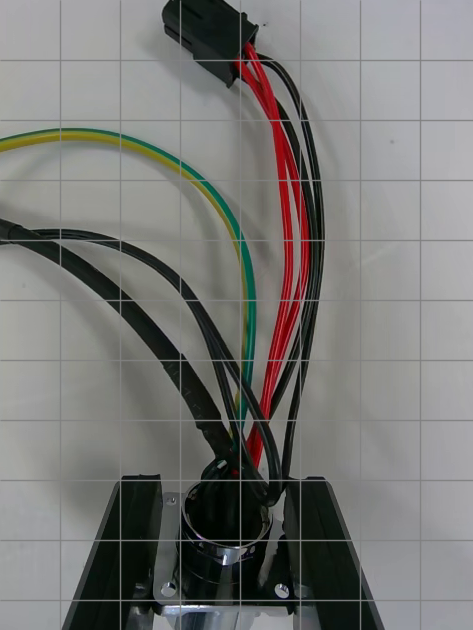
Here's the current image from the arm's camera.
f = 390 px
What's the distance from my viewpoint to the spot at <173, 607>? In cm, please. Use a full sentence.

Looking through the camera, the spot at <173, 607> is about 8.0 centimeters away.

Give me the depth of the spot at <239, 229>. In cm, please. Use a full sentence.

The spot at <239, 229> appears at a camera distance of 11.8 centimeters.

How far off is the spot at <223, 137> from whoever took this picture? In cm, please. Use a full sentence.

Along the camera's viewing axis, the spot at <223, 137> is 12.0 centimeters out.

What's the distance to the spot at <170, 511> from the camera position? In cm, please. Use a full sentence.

The camera sees the spot at <170, 511> at a depth of 9.9 centimeters.

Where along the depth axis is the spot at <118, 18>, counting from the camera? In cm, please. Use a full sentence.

Looking through the camera, the spot at <118, 18> is about 12.2 centimeters away.

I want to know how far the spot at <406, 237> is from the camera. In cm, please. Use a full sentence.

The camera is separated from the spot at <406, 237> by 11.9 centimeters.

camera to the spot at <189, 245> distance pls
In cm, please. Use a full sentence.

The estimated depth of the spot at <189, 245> from the camera is 12.0 centimeters.

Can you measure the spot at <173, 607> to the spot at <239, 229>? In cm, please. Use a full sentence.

From the spot at <173, 607> to the spot at <239, 229> it is 9.5 centimeters.

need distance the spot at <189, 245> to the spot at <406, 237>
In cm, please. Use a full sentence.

The real-world distance between the spot at <189, 245> and the spot at <406, 237> is approximately 6.6 centimeters.

